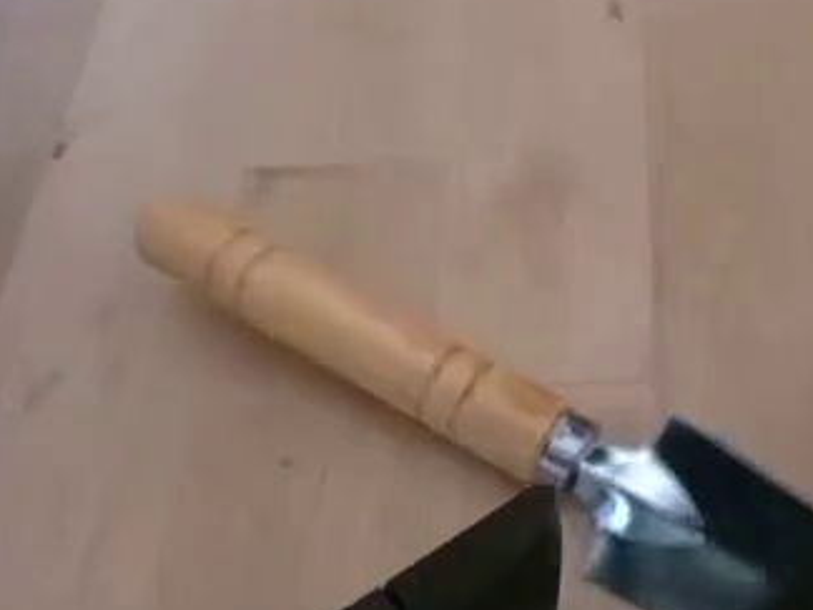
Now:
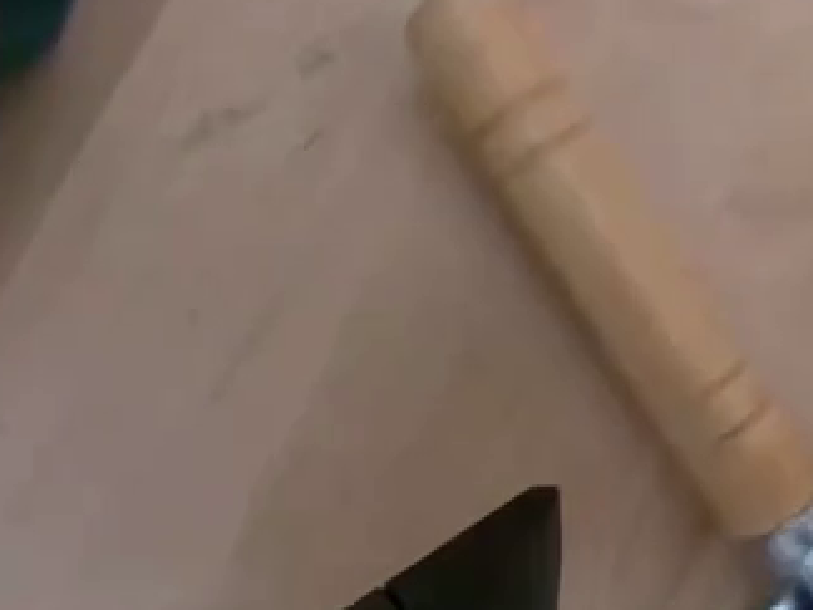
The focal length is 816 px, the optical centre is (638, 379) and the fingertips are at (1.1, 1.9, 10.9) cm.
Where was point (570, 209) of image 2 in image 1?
[283, 299]
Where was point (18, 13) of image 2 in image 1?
out of view
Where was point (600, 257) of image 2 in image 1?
[318, 320]
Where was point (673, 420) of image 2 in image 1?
[424, 409]
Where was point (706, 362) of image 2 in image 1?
[425, 354]
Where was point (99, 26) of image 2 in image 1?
out of view
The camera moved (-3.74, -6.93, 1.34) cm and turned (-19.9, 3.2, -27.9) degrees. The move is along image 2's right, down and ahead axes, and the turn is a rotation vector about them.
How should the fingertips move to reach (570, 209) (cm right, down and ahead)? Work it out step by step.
Match in image 1: (283, 299)
Lens distortion: small
Without the rotation = (283, 299) rotated by (19.9, -3.2, 27.9) degrees = (342, -212)
Shift in y = -212 - 209 = -421 px
Pixels from centre = -212 - 379 = -591 px
Depth = (focal length * move down - pixels from centre * move ahead) / shift = (816 * (-6.93) - (-591) * 1.34) / (-421) = (-5654.88 - (-791.94)) / (-421) = -4862.94 / (-421) = 11.6 cm
Right of the camera = (x - centre x) * depth / focal length = (570 - 638) * 11.6 / 816 = -1.0 cm
Down from the camera = (y - centre y) * depth / focal length = (209 - 379) * 11.6 / 816 = -2.4 cm
From the fingertips = (right, down, depth) - fingertips = (-1.0, -2.4, 11.6) - (1.1, 1.9, 10.9) = (-2.1, -4.3, 0.7) cm
Would the fingertips close on that exact spot? no
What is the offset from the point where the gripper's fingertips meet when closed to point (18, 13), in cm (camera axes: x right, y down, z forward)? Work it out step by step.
Match in image 1: out of view, so can't triangulate
Depth: about 11.3 cm
Right of the camera = (x - centre x) * depth / focal length = (18 - 638) * 11.3 / 816 = -8.6 cm
Down from the camera = (y - centre y) * depth / focal length = (13 - 379) * 11.3 / 816 = -5.1 cm
From the fingertips = (right, down, depth) - fingertips = (-8.6, -5.1, 11.3) - (1.1, 1.9, 10.9) = (-9.7, -7.0, 0.4) cm
Would the fingertips close on that exact spot? no
